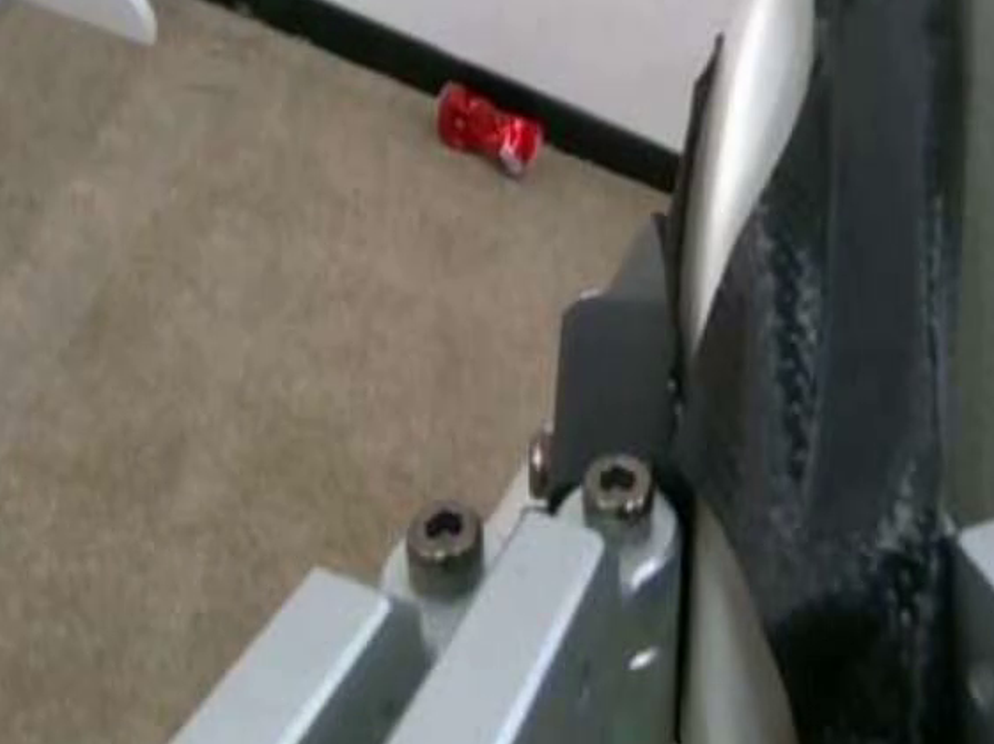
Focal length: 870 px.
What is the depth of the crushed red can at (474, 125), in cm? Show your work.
Real size ≈ 13.5 cm
Endpoints: (436, 107), (537, 155)
Size in the image = √((537 − 436)² + (155 − 107)²) = 112 px
Distance from the camera = focal length × real size ÷ size in the image = 870 × 13.5 ÷ 112 = 104.9 cm
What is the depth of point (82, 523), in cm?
66.7
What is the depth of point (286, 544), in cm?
71.9
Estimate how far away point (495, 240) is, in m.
1.035
